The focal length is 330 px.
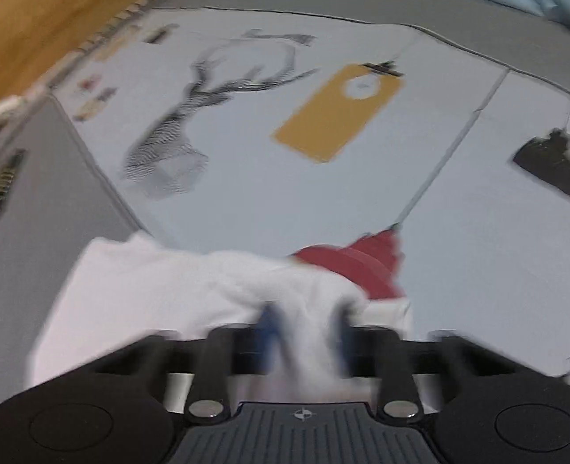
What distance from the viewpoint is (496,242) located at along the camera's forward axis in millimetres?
163

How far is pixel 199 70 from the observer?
0.359m

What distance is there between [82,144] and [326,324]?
408mm

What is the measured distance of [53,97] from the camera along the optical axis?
555mm

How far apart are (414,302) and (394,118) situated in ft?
0.466

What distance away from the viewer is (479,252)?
16.4 cm

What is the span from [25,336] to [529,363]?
0.401 metres

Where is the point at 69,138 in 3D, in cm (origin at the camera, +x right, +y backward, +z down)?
(-31.9, -40.1, -13.6)

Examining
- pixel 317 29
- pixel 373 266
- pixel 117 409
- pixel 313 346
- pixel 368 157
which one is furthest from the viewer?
pixel 317 29

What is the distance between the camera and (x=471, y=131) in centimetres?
20.5

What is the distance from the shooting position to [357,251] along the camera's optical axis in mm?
188

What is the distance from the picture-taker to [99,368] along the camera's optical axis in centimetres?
6.8

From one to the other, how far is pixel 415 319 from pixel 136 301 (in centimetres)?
14.4

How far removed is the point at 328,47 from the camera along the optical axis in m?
0.303

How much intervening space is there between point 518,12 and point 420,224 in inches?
14.11

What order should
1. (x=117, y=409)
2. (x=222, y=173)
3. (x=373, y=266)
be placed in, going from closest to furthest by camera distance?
(x=117, y=409) < (x=373, y=266) < (x=222, y=173)

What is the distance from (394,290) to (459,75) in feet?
0.667

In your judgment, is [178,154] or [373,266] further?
[178,154]

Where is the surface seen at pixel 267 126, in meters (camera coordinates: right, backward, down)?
(-0.015, -0.265, -0.086)

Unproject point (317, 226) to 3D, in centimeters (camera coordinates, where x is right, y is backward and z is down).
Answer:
(2.0, -20.5, -0.3)

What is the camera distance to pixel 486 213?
0.569 feet

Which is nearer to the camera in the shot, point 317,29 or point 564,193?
point 564,193

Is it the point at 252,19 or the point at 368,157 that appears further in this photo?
the point at 252,19
